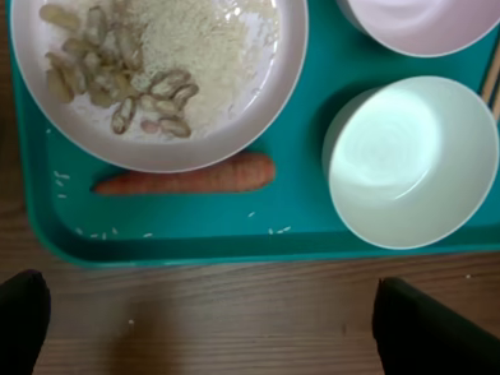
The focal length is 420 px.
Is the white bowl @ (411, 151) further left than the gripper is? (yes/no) no
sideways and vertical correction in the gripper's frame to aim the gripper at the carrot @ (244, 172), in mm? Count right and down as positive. (22, 70)
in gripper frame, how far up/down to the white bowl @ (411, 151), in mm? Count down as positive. 72
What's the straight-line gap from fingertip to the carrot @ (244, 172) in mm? 193
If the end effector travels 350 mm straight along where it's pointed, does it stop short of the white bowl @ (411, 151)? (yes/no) no
